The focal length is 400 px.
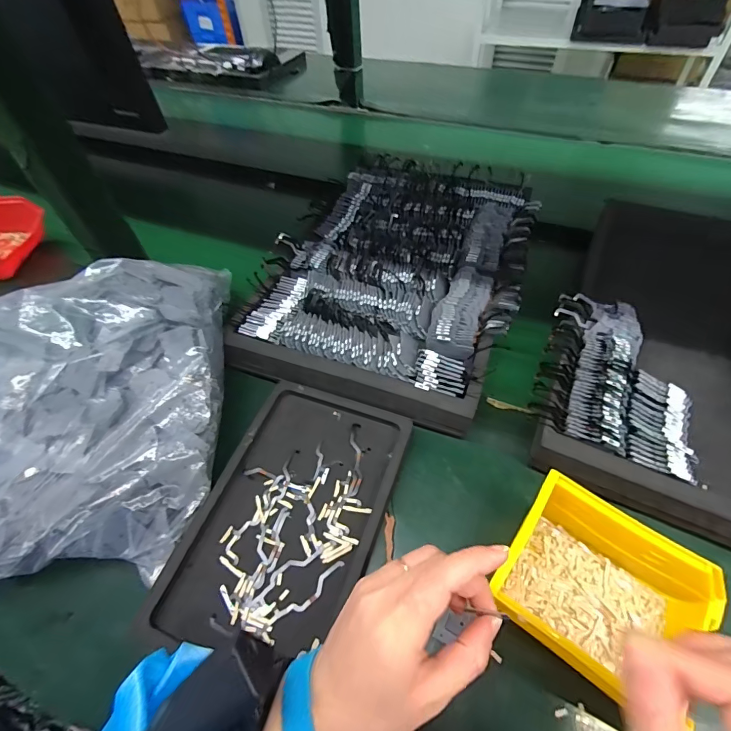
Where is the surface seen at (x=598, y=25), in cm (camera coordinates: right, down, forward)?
(102.5, -149.7, 175.1)

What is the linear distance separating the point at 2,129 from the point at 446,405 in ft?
1.60

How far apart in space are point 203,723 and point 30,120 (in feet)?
1.67

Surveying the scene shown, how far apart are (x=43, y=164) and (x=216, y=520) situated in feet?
1.32

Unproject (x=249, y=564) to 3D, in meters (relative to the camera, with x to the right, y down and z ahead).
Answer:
(-0.101, 0.174, 0.348)

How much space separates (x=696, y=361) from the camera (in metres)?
0.43

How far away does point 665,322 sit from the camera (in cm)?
46.4

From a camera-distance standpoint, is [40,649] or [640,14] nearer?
[40,649]

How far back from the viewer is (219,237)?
911 millimetres

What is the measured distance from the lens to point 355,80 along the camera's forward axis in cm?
91.1

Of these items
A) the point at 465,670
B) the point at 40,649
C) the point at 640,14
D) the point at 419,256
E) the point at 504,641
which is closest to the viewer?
the point at 465,670

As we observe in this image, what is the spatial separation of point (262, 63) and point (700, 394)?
51.84 inches

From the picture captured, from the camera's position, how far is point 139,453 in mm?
364

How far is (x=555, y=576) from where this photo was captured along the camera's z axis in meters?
0.33

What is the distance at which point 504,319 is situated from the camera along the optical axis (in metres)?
0.44

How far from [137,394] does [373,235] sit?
360 mm

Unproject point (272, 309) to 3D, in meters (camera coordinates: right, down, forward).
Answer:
(-0.112, -0.067, 0.476)

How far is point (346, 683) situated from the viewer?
207mm

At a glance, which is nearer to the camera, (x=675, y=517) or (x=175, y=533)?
(x=675, y=517)

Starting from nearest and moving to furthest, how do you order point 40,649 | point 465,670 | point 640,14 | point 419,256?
point 465,670 < point 40,649 < point 419,256 < point 640,14

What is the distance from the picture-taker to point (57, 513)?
349 mm

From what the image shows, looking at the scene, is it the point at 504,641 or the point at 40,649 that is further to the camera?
the point at 40,649

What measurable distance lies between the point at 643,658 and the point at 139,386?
1.381 ft
